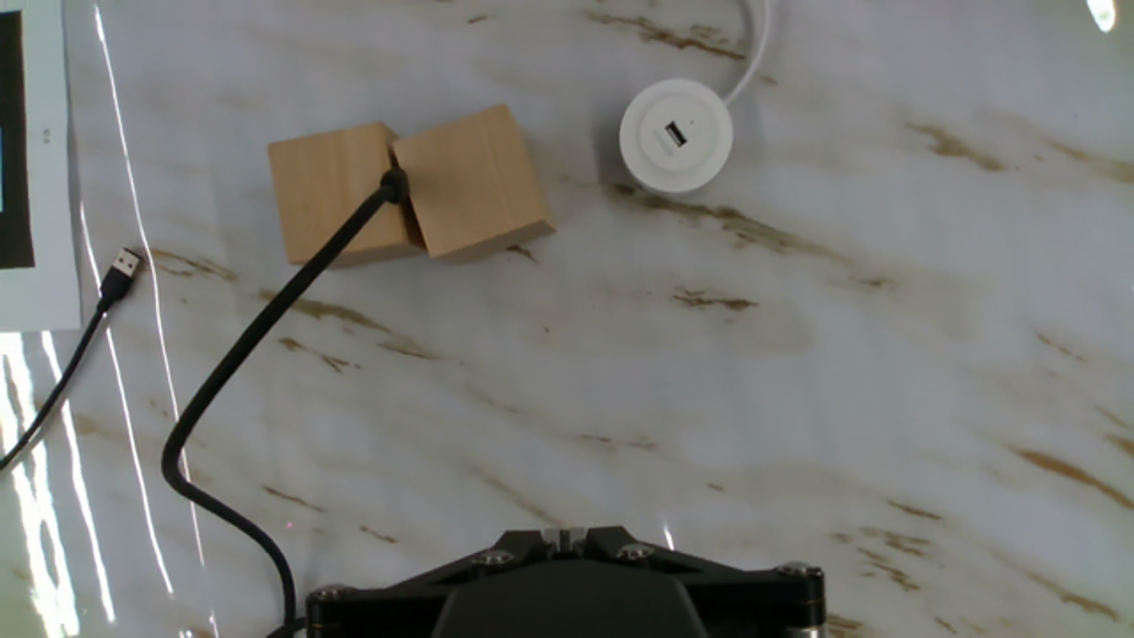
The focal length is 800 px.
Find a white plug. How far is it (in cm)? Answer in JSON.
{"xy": [675, 135], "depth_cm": 42.1}
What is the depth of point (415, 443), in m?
0.457
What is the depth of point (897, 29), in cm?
43.0
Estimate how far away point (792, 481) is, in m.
0.440
